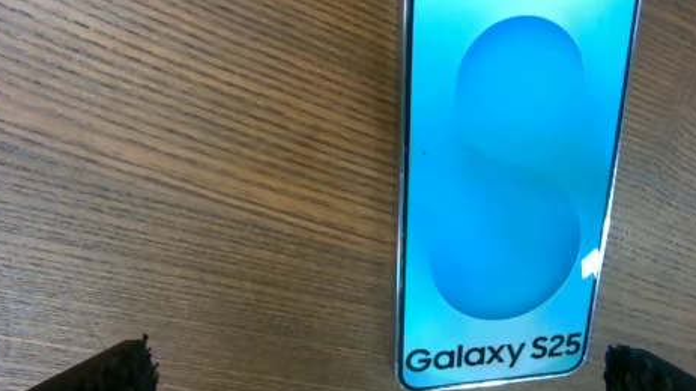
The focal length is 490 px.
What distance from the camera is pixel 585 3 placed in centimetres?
13.2

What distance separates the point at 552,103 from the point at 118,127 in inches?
4.76

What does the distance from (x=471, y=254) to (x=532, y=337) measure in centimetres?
4.0

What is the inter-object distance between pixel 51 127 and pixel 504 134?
12.2cm

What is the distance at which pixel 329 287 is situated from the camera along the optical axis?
15.5 centimetres

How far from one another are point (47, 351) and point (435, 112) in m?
0.132

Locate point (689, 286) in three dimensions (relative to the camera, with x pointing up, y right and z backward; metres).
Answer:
(-0.035, 0.131, -0.175)

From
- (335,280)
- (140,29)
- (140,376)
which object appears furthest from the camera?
(335,280)

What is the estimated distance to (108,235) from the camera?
0.464 feet

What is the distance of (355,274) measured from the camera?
0.155 m

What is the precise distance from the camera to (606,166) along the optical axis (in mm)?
147

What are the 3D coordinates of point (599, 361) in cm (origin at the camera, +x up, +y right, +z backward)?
(-6.4, 9.7, -17.9)

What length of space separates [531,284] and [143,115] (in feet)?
0.415

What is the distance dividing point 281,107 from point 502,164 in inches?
2.61

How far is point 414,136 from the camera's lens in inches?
5.39

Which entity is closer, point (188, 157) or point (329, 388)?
point (188, 157)

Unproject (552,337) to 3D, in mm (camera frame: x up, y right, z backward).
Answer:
(-49, 71, -162)

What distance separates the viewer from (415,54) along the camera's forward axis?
13.1 centimetres

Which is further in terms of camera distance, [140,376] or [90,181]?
[90,181]

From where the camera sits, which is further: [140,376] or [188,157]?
[188,157]

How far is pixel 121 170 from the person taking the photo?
13.7 centimetres

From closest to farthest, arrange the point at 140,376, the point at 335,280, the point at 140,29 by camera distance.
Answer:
1. the point at 140,376
2. the point at 140,29
3. the point at 335,280

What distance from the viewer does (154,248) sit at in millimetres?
144
